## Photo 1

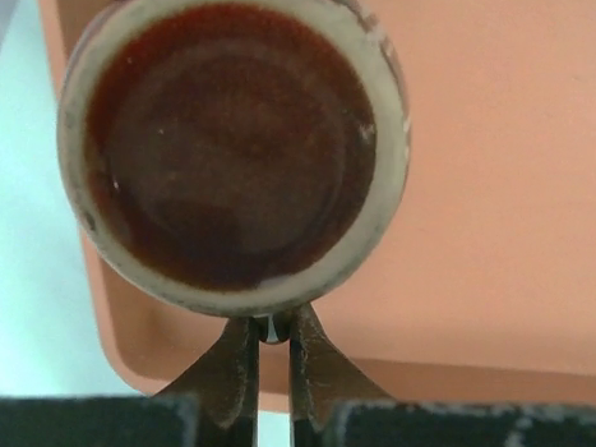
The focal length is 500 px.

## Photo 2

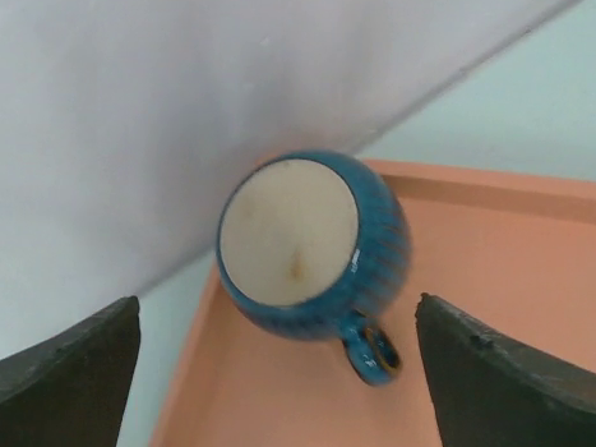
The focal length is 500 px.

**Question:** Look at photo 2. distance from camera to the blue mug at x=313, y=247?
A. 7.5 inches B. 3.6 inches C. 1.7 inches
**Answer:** A

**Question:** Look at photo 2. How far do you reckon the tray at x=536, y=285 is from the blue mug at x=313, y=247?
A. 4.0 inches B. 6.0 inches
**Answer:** A

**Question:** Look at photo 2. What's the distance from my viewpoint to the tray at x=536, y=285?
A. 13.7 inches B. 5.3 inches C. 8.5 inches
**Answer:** C

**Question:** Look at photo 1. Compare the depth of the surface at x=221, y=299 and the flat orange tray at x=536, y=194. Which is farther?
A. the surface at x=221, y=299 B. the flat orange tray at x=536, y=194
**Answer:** B

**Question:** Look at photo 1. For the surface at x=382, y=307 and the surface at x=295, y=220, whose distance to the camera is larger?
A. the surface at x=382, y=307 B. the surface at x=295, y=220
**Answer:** A

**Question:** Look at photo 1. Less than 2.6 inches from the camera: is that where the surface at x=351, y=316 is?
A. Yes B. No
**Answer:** B

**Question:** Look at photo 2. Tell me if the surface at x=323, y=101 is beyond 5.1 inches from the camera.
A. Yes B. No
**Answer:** A

